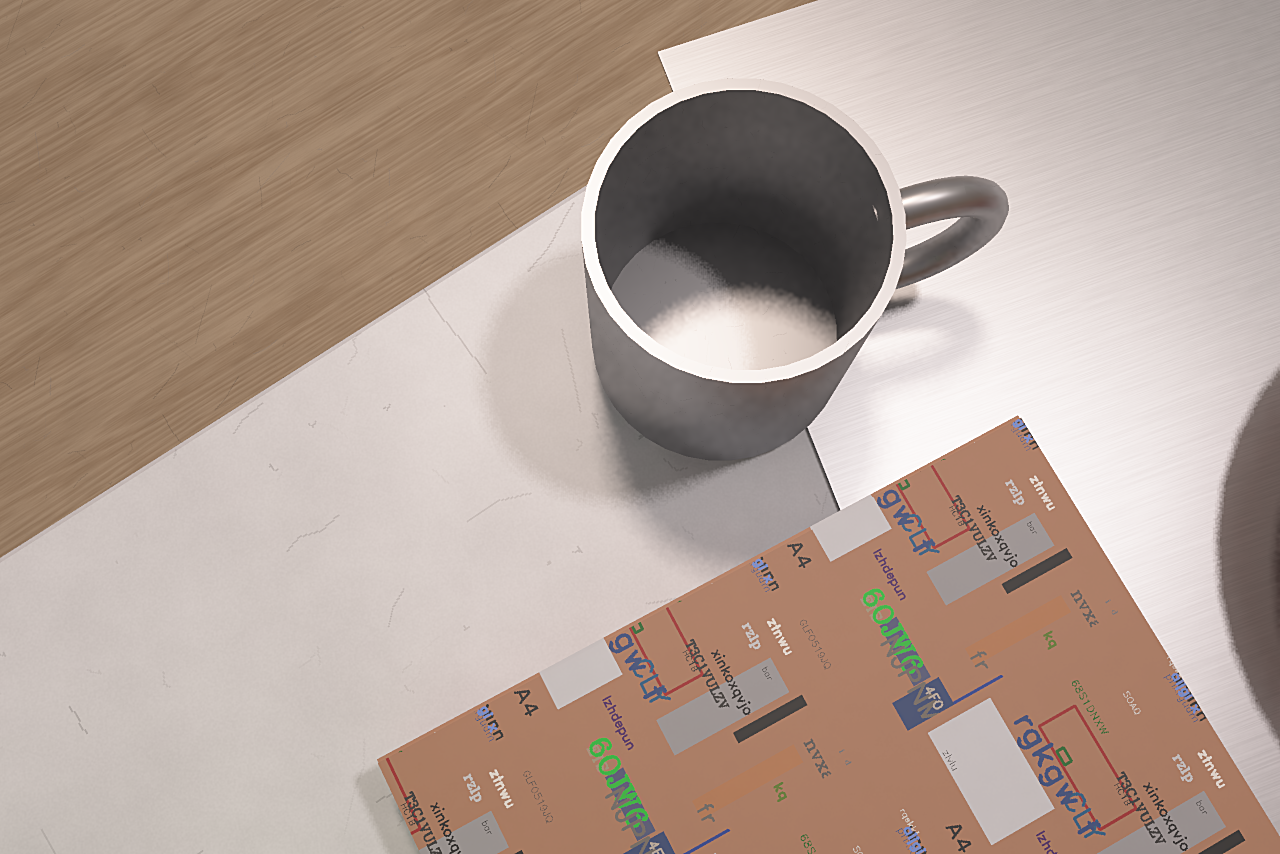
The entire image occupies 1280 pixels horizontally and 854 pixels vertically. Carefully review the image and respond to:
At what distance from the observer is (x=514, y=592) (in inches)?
14.04

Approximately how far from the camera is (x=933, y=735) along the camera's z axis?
0.319 meters

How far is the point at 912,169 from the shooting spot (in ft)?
1.263

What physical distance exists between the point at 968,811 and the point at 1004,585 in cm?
5.8

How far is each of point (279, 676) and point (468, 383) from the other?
98 millimetres

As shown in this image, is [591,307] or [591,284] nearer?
[591,284]

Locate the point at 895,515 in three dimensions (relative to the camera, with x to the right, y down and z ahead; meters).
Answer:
(0.067, 0.023, 0.332)

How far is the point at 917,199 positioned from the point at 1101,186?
0.368 feet

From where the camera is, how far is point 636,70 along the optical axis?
1.068m

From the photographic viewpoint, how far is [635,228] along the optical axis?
1.160ft

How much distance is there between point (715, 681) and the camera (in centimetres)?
32.2

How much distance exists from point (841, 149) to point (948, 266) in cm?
6.1

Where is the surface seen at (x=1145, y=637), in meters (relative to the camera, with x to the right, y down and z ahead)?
(0.130, 0.054, 0.325)

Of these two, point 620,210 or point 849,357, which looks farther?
point 620,210

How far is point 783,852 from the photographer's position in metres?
0.313

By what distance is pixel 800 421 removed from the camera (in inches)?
13.48

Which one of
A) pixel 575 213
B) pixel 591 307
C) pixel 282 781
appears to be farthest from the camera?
pixel 575 213

